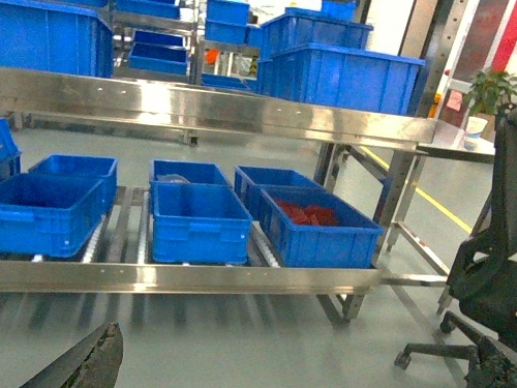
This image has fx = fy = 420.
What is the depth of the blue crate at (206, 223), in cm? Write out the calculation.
True size: about 31.7 cm
Edge pixels: (155, 223), (251, 224)
Size in pixels = sqrt((251 - 155)^2 + (224 - 223)^2) = 96 px
Distance = focal length * true size / size in pixels = 420 * 31.7 / 96 = 138.7 cm
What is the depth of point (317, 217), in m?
1.789
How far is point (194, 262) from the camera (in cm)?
145.3
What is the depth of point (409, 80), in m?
1.224
